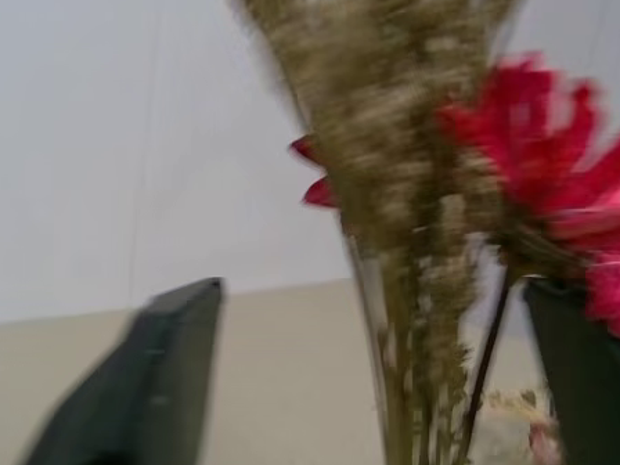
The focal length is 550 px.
### What's the camera's distance to the spot at (511, 181)? Tell me briefly.
10 cm or so.

### At what distance from the camera does the spot at (379, 184) appear? Tell me briefly.
Maybe 9 cm.

### what is distance of the spot at (482, 36) to the camera
Tell me briefly.
Approximately 9 cm.

### Estimate how far from the lens the spot at (561, 296) is. Tell me briefly.
9 cm, roughly.

### camera to the spot at (418, 262) distance pls
Tell me briefly.
Looks like 9 cm.

### Need depth of the spot at (471, 93) from the camera. Tell me briefly.
About 9 cm from the camera.

### How far is the spot at (413, 75) from where the picture was taken? Tell me briefly.
Roughly 9 cm.

### Using depth, how far is the spot at (511, 181) from the spot at (561, 296)? Tell me briefly.
Close to 2 cm.

